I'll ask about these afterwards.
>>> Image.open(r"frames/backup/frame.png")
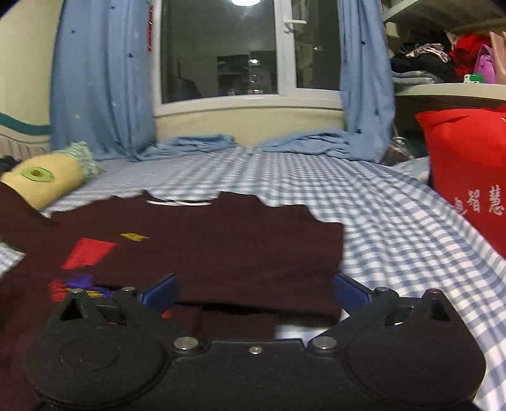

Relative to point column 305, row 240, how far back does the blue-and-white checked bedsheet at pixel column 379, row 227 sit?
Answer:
2.6 in
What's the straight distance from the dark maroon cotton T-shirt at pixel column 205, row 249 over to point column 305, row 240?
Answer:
6.0 in
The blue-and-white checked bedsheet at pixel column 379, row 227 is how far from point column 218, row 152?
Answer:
38.8 in
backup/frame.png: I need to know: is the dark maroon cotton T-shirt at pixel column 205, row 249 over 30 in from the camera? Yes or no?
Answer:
No
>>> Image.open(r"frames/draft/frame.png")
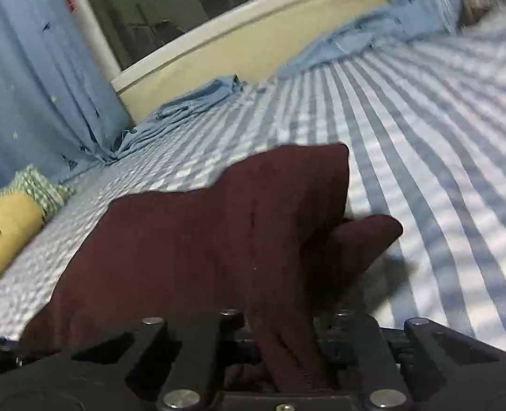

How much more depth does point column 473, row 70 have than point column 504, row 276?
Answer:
11.0 in
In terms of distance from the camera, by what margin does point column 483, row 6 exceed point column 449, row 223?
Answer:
18.9 in
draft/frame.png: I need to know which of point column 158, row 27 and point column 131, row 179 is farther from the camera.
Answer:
Point column 158, row 27
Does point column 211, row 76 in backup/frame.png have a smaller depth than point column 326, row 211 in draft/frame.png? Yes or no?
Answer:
No
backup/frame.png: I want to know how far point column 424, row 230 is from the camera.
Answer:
15.5 in
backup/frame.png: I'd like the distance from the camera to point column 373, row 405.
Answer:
1.3 in
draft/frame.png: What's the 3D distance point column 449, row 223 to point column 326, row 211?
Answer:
4.0 in
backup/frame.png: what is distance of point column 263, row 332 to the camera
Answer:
8.0 in
